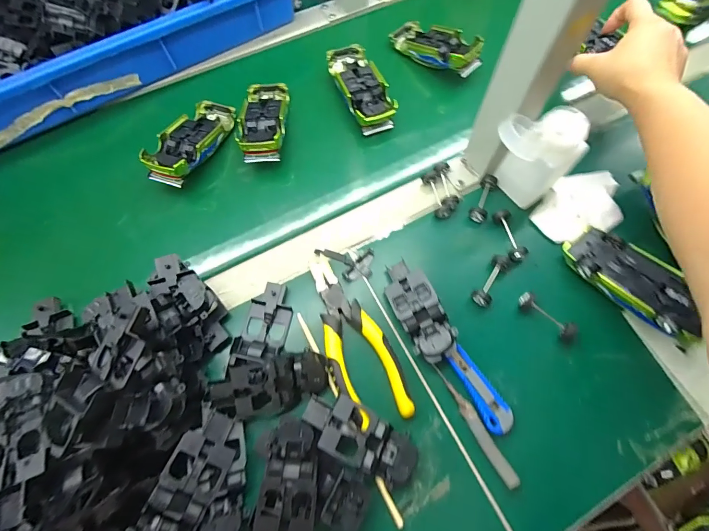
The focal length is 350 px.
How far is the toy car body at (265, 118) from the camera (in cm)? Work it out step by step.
Opposite edges: (267, 84), (256, 163)
Physical size across the view ≈ 10.1 cm
Apparent size = √((267 - 256)² + (163 - 84)²) = 80 px
Distance = focal length · physical size / apparent size = 350 · 10.1 / 80 = 44.2 cm
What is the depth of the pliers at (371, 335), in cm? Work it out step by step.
Opposite edges: (310, 262), (415, 406)
Physical size across the view ≈ 17.2 cm
Apparent size = √((415 - 310)² + (406 - 262)²) = 178 px
Distance = focal length · physical size / apparent size = 350 · 17.2 / 178 = 33.8 cm
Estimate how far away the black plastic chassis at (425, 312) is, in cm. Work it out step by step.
Opposite edges: (393, 265), (445, 358)
Physical size across the view ≈ 10.5 cm
Apparent size = √((445 - 393)² + (358 - 265)²) = 107 px
Distance = focal length · physical size / apparent size = 350 · 10.5 / 107 = 34.3 cm
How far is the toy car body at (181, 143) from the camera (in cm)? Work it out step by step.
Opposite edges: (225, 105), (151, 180)
Physical size across the view ≈ 13.0 cm
Apparent size = √((225 - 151)² + (180 - 105)²) = 105 px
Distance = focal length · physical size / apparent size = 350 · 13.0 / 105 = 43.3 cm
